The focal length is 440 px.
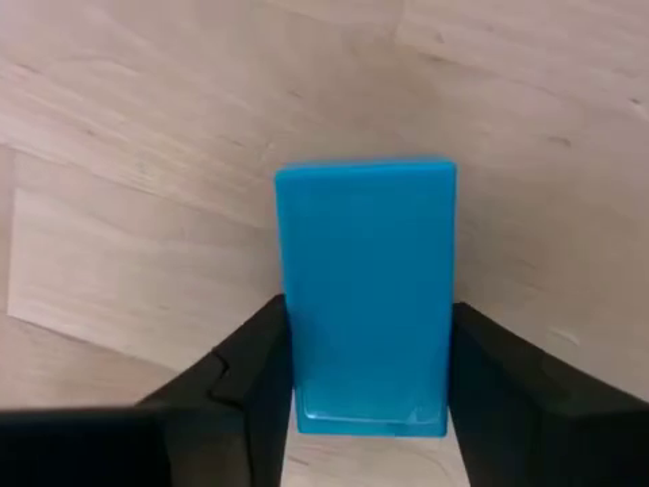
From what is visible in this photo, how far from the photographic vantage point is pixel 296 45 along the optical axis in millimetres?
88

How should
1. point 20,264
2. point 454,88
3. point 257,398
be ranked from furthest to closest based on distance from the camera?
1. point 20,264
2. point 454,88
3. point 257,398

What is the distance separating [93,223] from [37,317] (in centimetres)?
3.4

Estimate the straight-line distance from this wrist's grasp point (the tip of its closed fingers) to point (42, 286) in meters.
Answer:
0.09

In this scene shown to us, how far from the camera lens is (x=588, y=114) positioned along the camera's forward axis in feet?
0.28

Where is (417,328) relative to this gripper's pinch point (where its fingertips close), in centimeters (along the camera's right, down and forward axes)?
(0.7, -0.1, -2.0)

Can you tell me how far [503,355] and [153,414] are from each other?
5.8cm

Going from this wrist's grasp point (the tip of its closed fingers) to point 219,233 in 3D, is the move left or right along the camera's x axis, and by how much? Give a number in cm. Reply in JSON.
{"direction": "left", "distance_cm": 3.6}

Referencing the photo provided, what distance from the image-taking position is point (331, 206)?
85mm

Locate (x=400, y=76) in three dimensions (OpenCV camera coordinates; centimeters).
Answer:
(1.5, -3.3, 8.7)

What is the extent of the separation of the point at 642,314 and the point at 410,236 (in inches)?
2.25

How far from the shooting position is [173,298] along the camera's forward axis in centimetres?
11.0

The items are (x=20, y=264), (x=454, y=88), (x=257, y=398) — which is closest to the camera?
(x=257, y=398)

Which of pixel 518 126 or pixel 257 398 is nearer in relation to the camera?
pixel 257 398

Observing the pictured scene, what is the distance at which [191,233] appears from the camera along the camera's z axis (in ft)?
0.34

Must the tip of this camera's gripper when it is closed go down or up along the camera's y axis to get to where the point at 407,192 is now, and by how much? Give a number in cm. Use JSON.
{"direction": "up", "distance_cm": 2.7}

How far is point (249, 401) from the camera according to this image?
0.06m

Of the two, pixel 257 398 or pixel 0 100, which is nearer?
pixel 257 398

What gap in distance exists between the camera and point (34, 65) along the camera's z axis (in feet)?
0.32

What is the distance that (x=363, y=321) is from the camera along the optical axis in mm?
91

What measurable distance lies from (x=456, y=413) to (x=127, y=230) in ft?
0.28

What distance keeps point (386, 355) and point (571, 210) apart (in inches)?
1.93

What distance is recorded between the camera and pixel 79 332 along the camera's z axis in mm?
116

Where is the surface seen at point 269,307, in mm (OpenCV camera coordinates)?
(-12, 14, 97)

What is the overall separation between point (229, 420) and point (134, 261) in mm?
66

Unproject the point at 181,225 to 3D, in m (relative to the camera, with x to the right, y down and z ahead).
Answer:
(-0.033, -0.004, 0.103)
